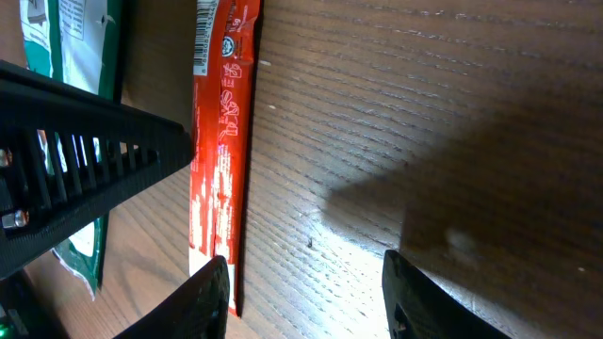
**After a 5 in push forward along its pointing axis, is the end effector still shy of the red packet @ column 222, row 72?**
nope

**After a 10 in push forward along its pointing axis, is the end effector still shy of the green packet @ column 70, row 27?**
nope

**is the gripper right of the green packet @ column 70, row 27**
yep

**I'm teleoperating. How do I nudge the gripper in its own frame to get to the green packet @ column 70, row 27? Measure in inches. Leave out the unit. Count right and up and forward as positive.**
(-5.3, 2.9, 4.9)

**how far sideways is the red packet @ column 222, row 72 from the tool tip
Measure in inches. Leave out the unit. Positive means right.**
-1.2

